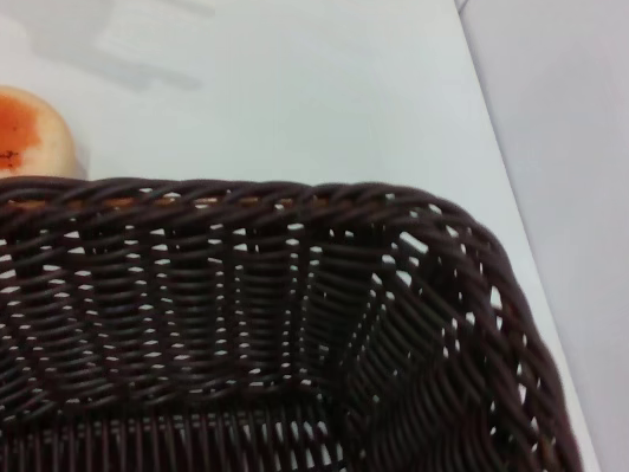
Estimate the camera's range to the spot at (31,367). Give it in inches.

10.9 inches.

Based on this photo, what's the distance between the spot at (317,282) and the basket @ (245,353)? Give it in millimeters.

58 millimeters.

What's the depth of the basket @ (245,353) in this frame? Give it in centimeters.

30.4 centimeters.

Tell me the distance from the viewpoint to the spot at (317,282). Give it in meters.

0.266 meters.

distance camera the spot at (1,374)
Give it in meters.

0.274 meters.

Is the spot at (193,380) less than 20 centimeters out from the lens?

No.

